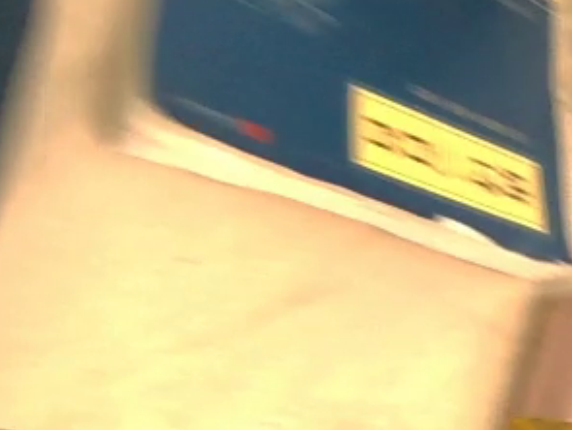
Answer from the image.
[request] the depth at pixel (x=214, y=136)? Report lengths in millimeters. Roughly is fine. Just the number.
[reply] 221
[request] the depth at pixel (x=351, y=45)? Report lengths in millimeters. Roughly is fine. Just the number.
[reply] 265
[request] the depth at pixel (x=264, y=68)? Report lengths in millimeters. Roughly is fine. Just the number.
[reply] 241
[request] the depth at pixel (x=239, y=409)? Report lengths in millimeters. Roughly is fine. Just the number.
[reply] 228
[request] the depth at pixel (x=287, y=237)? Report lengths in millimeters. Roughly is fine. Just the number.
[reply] 249
